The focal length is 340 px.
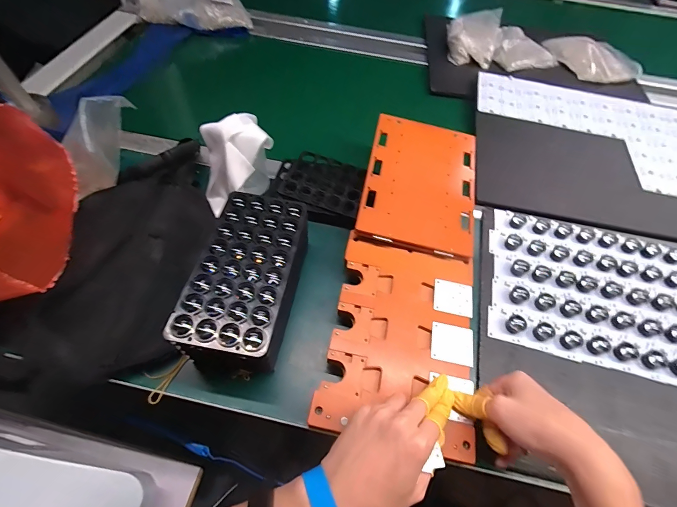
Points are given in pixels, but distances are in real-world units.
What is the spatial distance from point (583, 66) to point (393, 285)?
0.741m

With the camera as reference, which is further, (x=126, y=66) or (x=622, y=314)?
(x=126, y=66)

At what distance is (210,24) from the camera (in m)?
0.779

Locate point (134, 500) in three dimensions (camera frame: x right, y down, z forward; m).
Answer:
(-0.254, 0.307, 0.418)

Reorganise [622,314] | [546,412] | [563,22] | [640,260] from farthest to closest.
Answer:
[563,22], [640,260], [622,314], [546,412]

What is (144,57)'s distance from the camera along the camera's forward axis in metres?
0.744

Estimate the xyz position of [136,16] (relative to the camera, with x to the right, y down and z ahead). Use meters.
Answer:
(-0.495, -0.581, 0.825)

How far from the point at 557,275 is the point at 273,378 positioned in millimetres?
407

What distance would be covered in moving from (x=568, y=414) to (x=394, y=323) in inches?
7.17

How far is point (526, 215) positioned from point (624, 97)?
0.475 meters

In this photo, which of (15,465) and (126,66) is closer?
(15,465)

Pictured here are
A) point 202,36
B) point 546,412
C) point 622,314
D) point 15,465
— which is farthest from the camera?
point 202,36

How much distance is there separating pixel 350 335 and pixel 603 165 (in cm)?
57.4

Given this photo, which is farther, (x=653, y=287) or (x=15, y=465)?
(x=653, y=287)

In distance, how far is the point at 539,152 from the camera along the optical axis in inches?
25.25

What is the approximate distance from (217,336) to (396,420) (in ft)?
0.599

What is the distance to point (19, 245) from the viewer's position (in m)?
0.440

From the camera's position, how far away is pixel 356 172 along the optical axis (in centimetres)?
55.7

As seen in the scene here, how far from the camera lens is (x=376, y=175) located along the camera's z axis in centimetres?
49.1

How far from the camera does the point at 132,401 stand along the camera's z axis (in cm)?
54.0

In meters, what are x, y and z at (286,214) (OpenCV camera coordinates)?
(-0.064, -0.049, 0.414)

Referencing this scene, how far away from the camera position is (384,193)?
47.7 centimetres

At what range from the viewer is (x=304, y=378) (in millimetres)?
403
